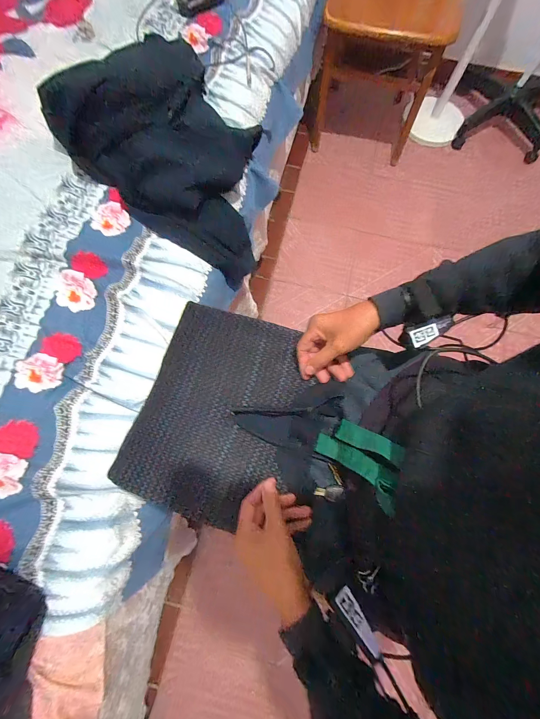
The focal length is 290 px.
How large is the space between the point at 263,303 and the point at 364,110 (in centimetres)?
101.3

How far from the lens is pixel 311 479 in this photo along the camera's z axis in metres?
0.43

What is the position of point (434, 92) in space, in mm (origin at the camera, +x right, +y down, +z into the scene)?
(767, -1244, 1341)

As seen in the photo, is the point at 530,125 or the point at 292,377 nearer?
the point at 292,377

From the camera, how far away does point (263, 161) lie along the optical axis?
756mm

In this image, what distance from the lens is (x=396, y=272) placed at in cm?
117.2

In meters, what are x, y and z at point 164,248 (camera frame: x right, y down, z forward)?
(-0.227, -0.237, 0.617)

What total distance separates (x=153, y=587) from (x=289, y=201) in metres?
1.37

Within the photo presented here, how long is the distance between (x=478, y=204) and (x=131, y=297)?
4.996 ft

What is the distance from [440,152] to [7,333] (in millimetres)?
1791

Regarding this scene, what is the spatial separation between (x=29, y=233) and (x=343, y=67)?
1.23 m

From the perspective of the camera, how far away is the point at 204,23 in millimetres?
725

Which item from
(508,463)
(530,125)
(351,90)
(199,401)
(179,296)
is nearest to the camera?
(508,463)

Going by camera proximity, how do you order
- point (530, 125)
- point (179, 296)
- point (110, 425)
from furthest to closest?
1. point (530, 125)
2. point (179, 296)
3. point (110, 425)

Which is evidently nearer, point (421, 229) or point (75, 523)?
point (75, 523)

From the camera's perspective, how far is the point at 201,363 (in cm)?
46.3

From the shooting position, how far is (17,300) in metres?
0.56

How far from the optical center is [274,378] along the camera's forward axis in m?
0.46

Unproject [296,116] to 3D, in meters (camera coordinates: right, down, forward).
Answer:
(0.087, -0.799, 0.948)

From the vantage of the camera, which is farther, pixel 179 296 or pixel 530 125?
pixel 530 125

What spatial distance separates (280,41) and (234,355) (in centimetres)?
91.4

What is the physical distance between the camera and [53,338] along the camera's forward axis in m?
0.55

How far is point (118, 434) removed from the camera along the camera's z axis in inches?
19.77
